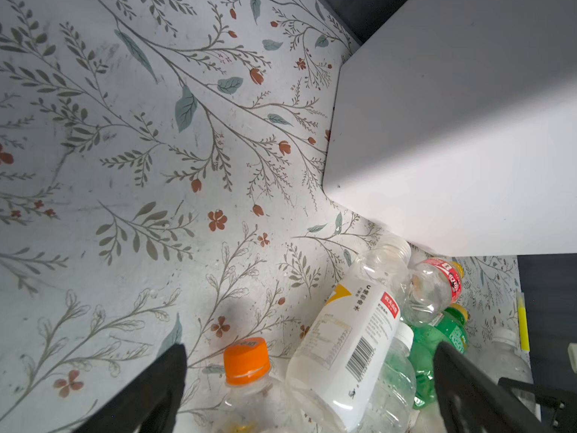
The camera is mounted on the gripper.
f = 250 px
Question: What's the camera depth reading for the point at (473, 223), in centimetres? A rough figure will do.
Answer: 26

Question: Relative to the camera, is the point at (25, 62) farther off than the point at (573, 289)?
Answer: No.

Question: Give me the range from the camera to the point at (511, 144). Report lengths in centimetres. A rough figure will do.
Answer: 15

Question: So how far away from us is the point at (119, 282) in this picture, in centimetres? A rough figure will do.
Answer: 18

Question: which one is more distant the point at (296, 91) or the point at (36, 269)
Answer: point at (296, 91)

Question: I need the actual distance from the point at (511, 144) to the point at (36, 269), not the on-screen one. Report lengths in centimetres. A rough figure will do.
Answer: 30

Question: Work out how far the point at (119, 282) is from the point at (25, 62). Report lengths in centimetres. A rough figure will do.
Answer: 14

Question: What distance is there between the point at (573, 289) and the point at (296, 91), in centimetres? A rough figure will do.
Answer: 83

